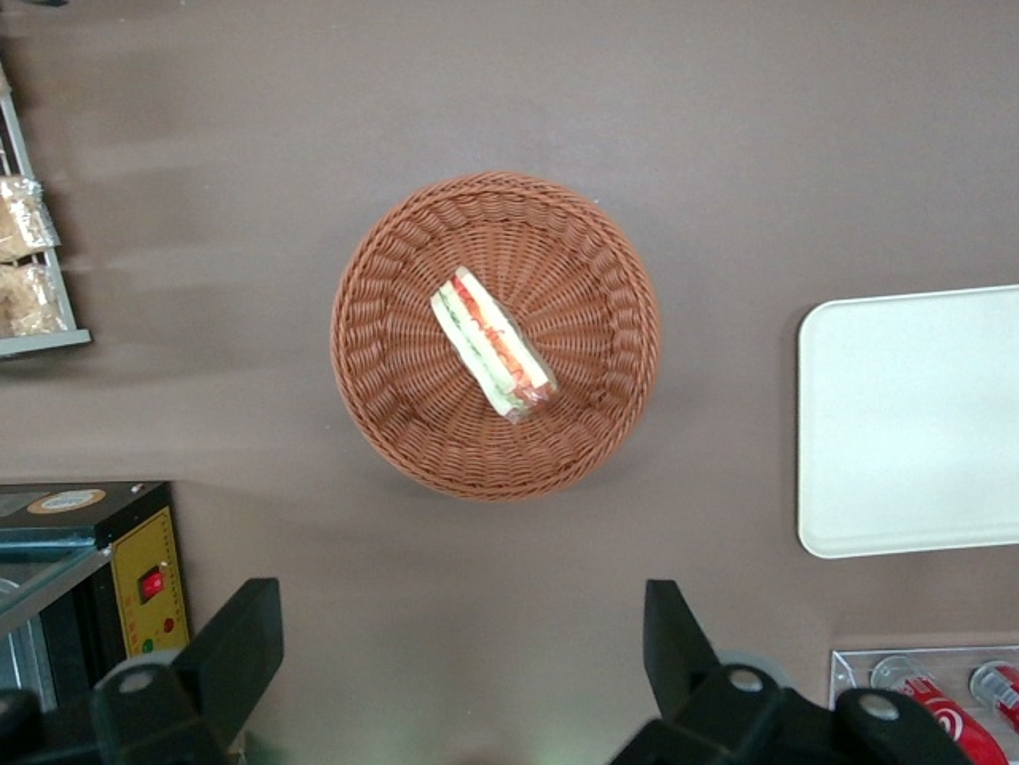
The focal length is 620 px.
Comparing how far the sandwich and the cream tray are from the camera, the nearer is the sandwich.
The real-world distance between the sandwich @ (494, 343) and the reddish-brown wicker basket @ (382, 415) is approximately 14.8 centimeters.
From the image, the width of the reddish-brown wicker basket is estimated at 29.1 centimeters.
